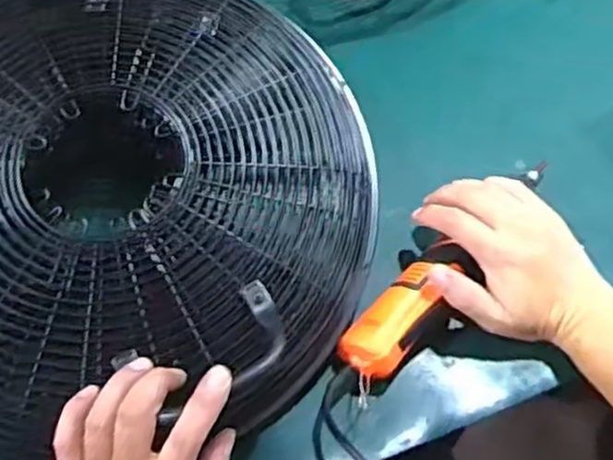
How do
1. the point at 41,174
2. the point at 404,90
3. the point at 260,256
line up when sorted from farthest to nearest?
1. the point at 404,90
2. the point at 41,174
3. the point at 260,256

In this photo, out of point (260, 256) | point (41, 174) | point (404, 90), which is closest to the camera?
point (260, 256)

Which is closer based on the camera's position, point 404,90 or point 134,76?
point 134,76

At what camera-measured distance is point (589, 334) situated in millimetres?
537

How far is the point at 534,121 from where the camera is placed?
2.401ft

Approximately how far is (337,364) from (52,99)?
1.024 feet

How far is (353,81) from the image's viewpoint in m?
0.72

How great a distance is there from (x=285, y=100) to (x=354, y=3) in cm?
28.7

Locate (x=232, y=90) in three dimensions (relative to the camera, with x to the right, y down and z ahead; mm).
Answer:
(-62, -117, 579)

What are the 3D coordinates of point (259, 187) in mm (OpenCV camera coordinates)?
(-37, -34, 555)

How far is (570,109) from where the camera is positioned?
0.74 metres

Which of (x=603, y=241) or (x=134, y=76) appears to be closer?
(x=134, y=76)

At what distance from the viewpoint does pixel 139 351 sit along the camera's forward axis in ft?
1.64

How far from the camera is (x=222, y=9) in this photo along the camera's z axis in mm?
607

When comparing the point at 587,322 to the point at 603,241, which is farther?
the point at 603,241

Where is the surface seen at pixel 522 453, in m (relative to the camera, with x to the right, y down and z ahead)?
(0.365, 0.375, 1.261)

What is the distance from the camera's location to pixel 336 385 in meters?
0.55

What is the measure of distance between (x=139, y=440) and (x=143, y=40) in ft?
1.06

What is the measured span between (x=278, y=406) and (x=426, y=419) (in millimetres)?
115

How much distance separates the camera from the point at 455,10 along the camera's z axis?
31.85 inches

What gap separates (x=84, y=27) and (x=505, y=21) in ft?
1.56

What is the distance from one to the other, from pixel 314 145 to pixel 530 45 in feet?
1.13

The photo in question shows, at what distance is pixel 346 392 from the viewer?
0.56m
